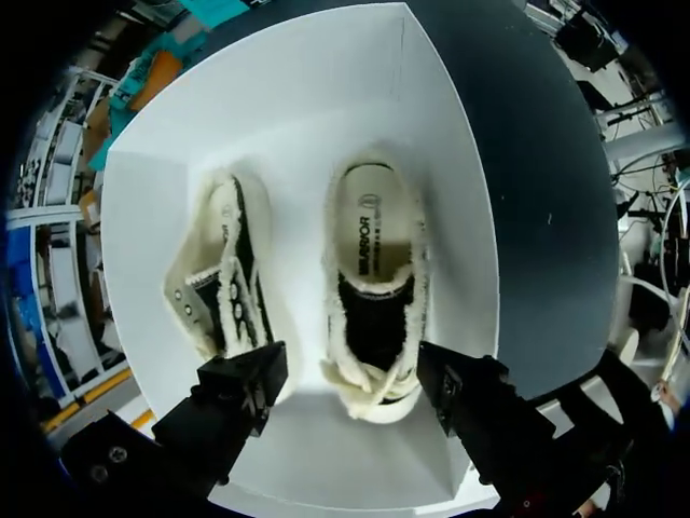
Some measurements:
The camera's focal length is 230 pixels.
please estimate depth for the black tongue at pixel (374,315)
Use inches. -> roughly 5.9 in
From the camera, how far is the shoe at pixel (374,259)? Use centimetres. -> roughly 19.7 cm
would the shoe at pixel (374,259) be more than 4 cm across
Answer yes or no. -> yes
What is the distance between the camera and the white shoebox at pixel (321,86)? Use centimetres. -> roughly 16.0 cm
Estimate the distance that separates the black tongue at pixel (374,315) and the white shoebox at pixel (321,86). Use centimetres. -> roughly 20.1 cm
